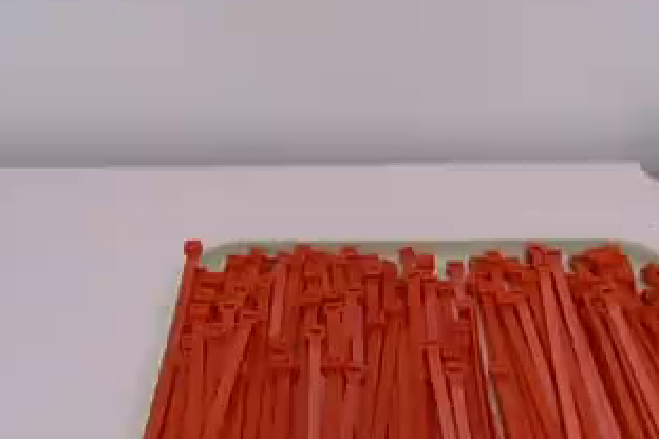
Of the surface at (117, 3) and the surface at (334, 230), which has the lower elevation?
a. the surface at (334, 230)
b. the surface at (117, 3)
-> a.
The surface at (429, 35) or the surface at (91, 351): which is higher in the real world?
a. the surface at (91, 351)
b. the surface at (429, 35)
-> b.
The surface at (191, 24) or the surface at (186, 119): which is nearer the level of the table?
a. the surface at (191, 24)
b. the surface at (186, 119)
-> b.
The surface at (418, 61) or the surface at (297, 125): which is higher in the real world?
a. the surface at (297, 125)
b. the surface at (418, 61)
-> b.
